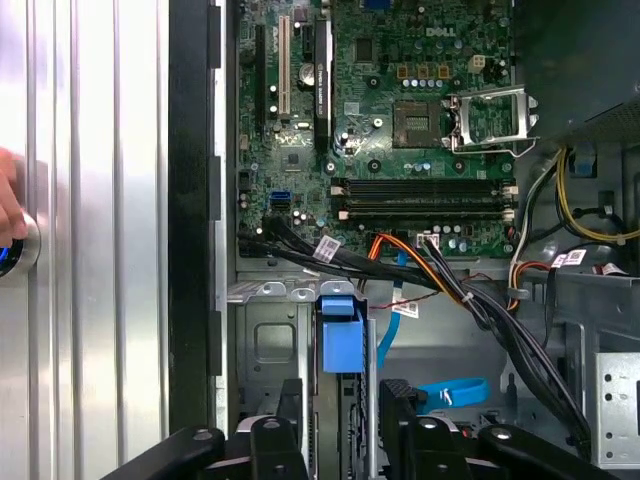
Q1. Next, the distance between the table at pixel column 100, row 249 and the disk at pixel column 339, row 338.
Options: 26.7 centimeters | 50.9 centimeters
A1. 26.7 centimeters

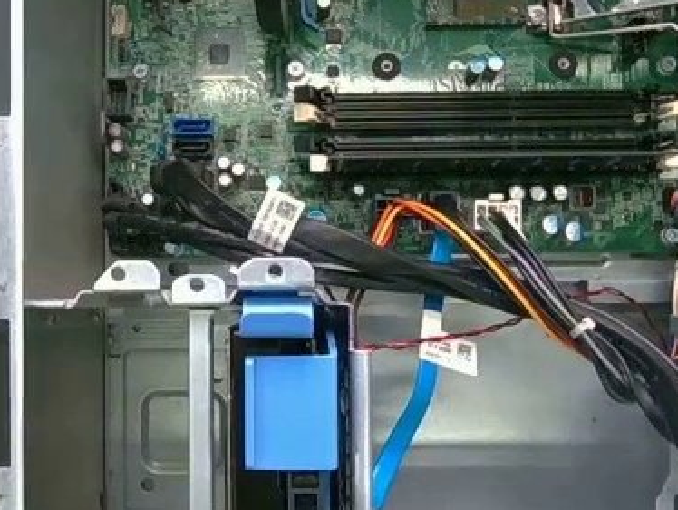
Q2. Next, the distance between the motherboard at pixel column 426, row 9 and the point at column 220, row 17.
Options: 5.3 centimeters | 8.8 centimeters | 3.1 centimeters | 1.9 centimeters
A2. 8.8 centimeters

